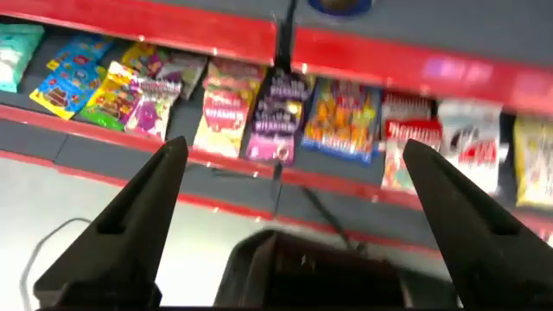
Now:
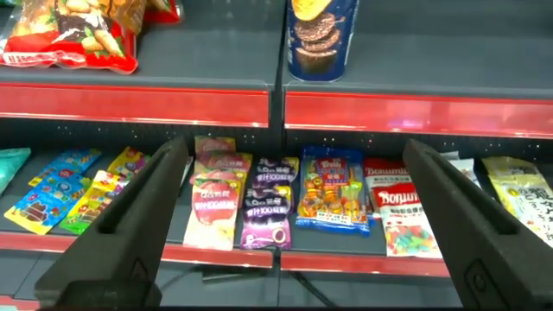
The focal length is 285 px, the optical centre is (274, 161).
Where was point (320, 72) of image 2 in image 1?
[338, 6]
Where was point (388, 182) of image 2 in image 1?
[404, 112]
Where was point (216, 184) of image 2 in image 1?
[228, 92]
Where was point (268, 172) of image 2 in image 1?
[282, 85]
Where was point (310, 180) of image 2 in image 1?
[323, 102]
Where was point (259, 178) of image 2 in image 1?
[272, 90]
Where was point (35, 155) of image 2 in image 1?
[50, 33]
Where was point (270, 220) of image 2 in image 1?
[276, 136]
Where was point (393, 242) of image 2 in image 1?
[391, 173]
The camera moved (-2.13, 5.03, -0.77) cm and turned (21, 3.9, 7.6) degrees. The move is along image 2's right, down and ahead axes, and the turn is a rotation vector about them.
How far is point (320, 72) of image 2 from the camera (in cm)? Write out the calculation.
Match in image 1: (338, 6)
Lens distortion: small
Without the rotation = (338, 6) rotated by (-21, -3.9, -7.6) degrees = (300, 119)
Disparity in y = 119 - 72 = 47 px
Pixels from centre = 119 - 161 = -42 px
Depth = (focal length * move down - pixels from centre * move ahead) / disparity = (285 * 5.03 - (-42) * (-0.77)) / 47 = (1433.55 - 32.34) / 47 = 1401.21 / 47 = 29.8 cm
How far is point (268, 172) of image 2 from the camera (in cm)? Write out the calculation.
Match in image 1: (282, 85)
Lens distortion: small
Without the rotation = (282, 85) rotated by (-21, -3.9, -7.6) degrees = (260, 192)
Disparity in y = 192 - 172 = 20 px
Pixels from centre = 192 - 161 = 31 px
Depth = (focal length * move down - pixels from centre * move ahead) / disparity = (285 * 5.03 - 31 * (-0.77)) / 20 = (1433.55 - (-23.87)) / 20 = 1457.42 / 20 = 72.9 cm
